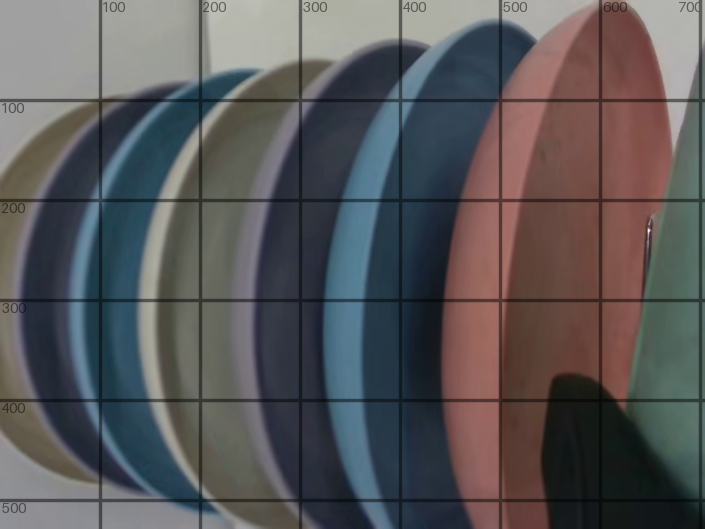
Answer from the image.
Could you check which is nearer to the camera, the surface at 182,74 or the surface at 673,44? the surface at 673,44
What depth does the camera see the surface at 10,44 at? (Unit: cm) 51.2 centimetres
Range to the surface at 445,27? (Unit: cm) 40.5 centimetres
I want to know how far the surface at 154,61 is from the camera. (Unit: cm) 52.4 centimetres
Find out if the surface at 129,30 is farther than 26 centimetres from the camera yes
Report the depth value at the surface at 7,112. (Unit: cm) 50.6 centimetres
